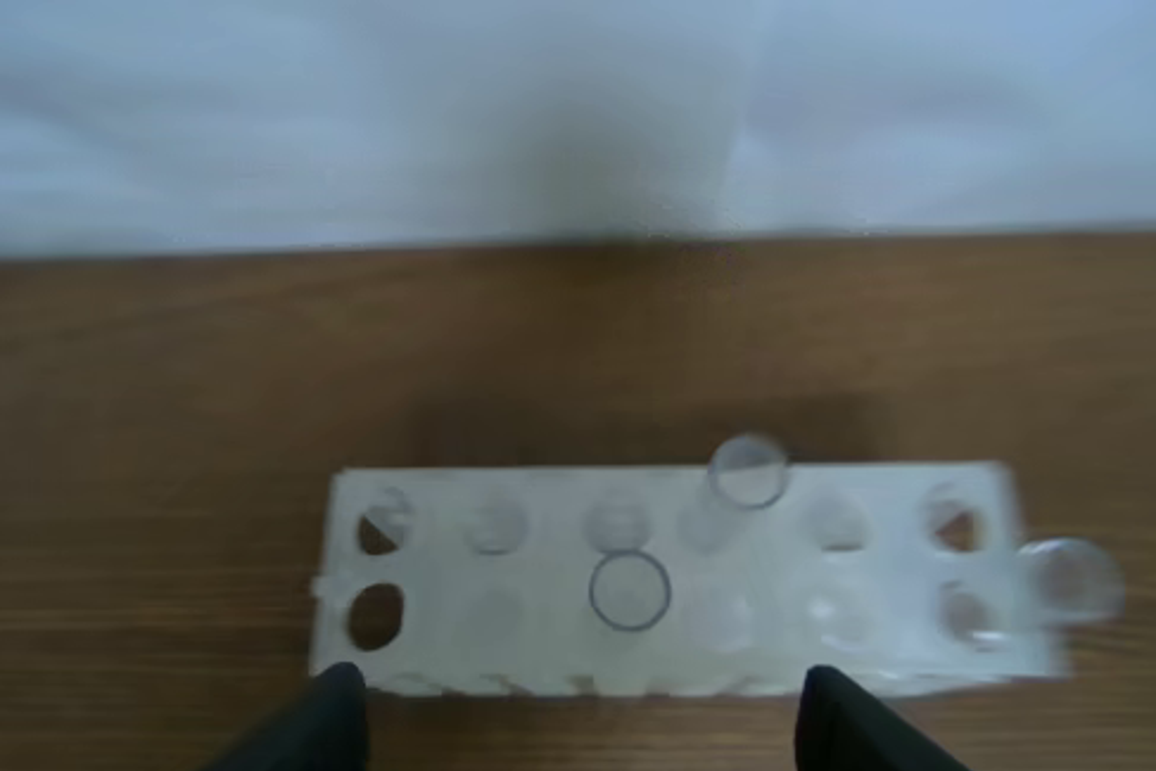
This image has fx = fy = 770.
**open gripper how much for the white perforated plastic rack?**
6.2 centimeters

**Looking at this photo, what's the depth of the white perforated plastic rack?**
19.5 centimeters

